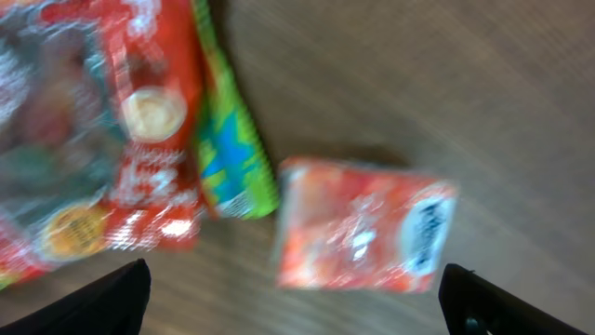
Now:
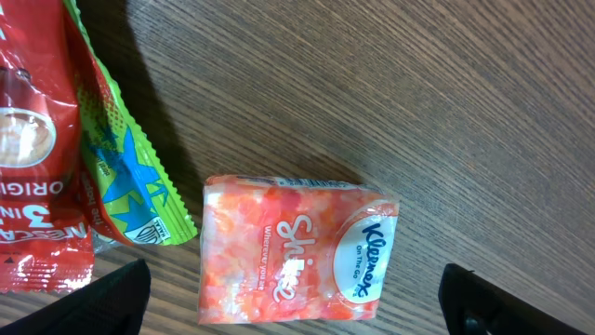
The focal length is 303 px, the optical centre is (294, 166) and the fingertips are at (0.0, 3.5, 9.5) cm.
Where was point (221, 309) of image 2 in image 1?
[300, 273]
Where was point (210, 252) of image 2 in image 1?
[293, 222]
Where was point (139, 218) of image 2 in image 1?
[230, 191]
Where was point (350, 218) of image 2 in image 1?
[413, 198]
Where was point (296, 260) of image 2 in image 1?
[365, 232]
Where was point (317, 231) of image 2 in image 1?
[384, 208]
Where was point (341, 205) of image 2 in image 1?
[404, 186]
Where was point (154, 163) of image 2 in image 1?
[251, 142]
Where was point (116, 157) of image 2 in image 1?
[219, 137]
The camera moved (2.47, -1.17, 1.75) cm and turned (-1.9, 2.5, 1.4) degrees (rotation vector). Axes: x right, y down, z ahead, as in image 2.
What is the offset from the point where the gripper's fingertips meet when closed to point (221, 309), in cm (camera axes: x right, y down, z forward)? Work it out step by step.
Match in image 1: (300, 273)
Lens distortion: small
Corrected for the turn = (300, 273) rotated by (1.9, -2.5, -1.4) degrees = (289, 262)
Disparity in x = 289 - 221 = 68 px
Pixels from centre = 289 - 294 = -5 px
Depth = (focal length × move right - pixels from centre × move ahead) / disparity = (303 × 2.47 - (-5) × 1.75) / 68 = (748.41 - (-8.75)) / 68 = 757.16 / 68 = 11.1 cm
Right of the camera = (x - centre x) × depth / focal length = (221 - 294) × 11.1 / 303 = -2.7 cm
Down from the camera = (y - centre y) × depth / focal length = (309 - 166) × 11.1 / 303 = 5.2 cm
Offset = (right, down, depth) - fingertips = (-2.7, 5.2, 11.1) - (0.0, 3.5, 9.5) = (-2.7, 1.7, 1.6) cm
Between the fingers? no
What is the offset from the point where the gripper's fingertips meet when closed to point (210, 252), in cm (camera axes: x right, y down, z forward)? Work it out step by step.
Match in image 1: (293, 222)
Lens distortion: small
Corrected for the turn = (293, 222) rotated by (1.9, -2.5, -1.4) degrees = (281, 212)
Disparity in x = 281 - 210 = 71 px
Pixels from centre = 281 - 294 = -13 px
Depth = (focal length × move right - pixels from centre × move ahead) / disparity = (303 × 2.47 - (-13) × 1.75) / 71 = (748.41 - (-22.75)) / 71 = 771.16 / 71 = 10.9 cm
Right of the camera = (x - centre x) × depth / focal length = (210 - 294) × 10.9 / 303 = -3.0 cm
Down from the camera = (y - centre y) × depth / focal length = (252 - 166) × 10.9 / 303 = 3.1 cm
Offset = (right, down, depth) - fingertips = (-3.0, 3.1, 10.9) - (0.0, 3.5, 9.5) = (-3.0, -0.4, 1.4) cm
Between the fingers? maybe
